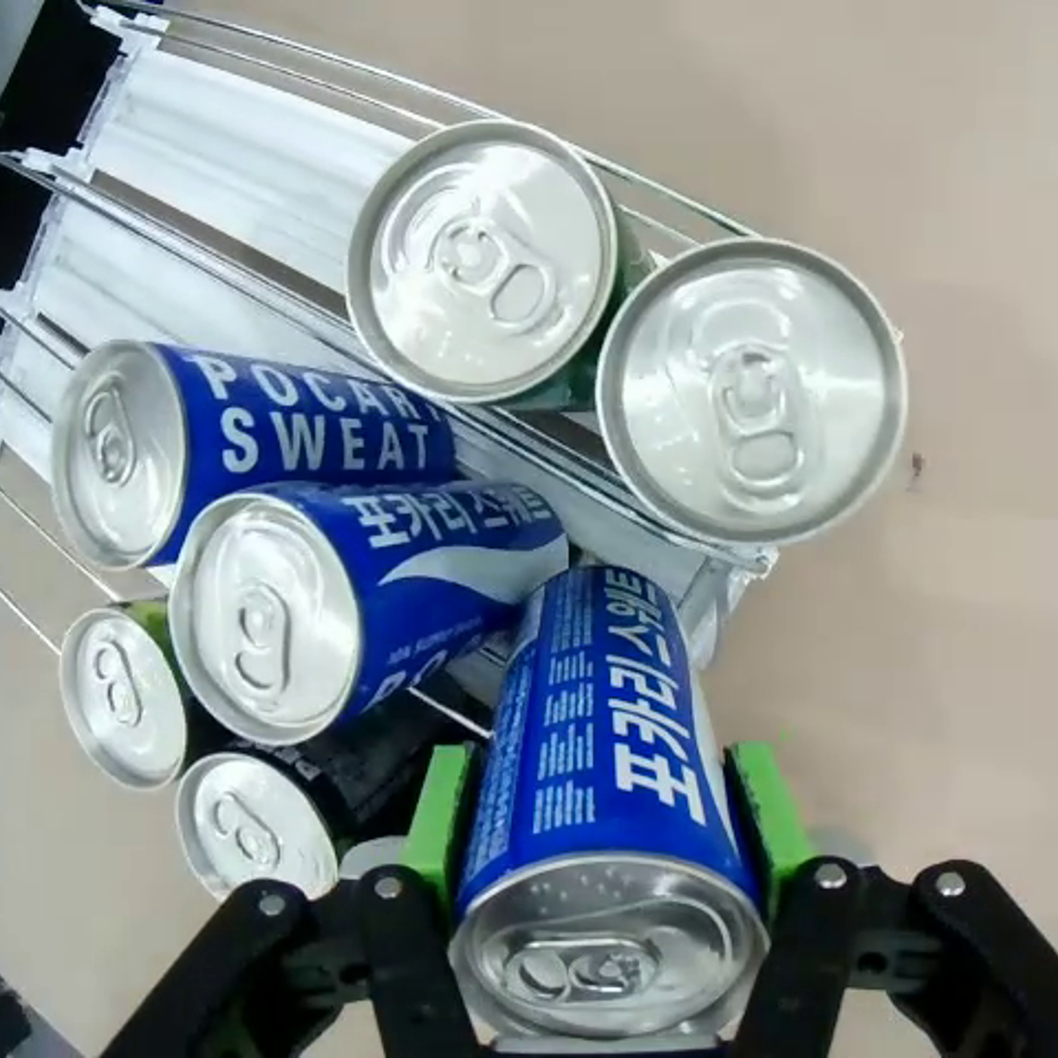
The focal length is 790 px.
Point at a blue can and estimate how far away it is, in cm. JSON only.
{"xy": [322, 596], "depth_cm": 14.5}
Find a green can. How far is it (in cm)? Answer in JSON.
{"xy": [494, 252], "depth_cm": 13.5}
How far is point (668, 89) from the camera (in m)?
0.256
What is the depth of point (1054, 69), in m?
0.229
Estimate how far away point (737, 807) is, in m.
0.131
